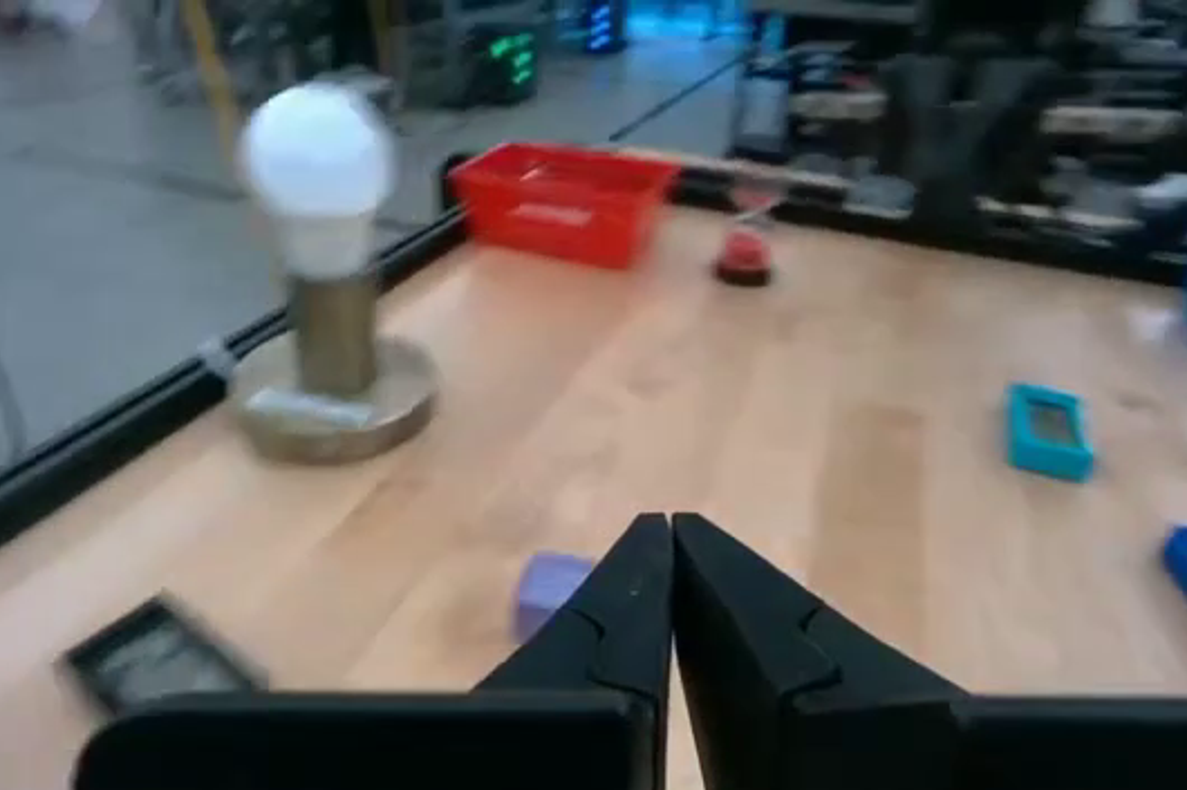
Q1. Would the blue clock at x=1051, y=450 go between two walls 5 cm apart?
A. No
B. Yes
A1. B. Yes

